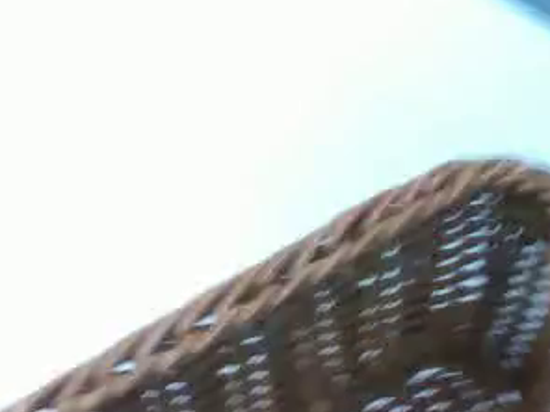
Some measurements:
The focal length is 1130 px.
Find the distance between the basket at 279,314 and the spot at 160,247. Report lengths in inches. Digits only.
4.7
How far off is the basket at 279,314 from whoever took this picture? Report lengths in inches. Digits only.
13.4
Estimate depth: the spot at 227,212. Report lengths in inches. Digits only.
18.1
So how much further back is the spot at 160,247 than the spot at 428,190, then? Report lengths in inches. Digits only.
3.6
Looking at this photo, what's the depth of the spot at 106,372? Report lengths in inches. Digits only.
12.6
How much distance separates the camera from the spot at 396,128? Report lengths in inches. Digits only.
19.1
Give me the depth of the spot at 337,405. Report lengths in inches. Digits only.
15.4
